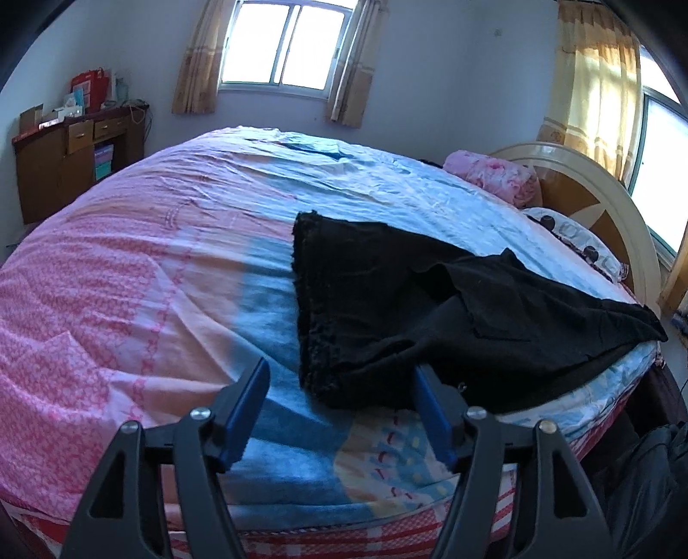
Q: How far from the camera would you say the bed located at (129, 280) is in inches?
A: About 5.6 inches.
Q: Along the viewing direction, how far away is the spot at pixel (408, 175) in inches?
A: About 30.1 inches.
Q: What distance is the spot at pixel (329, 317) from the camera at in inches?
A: About 5.9 inches.
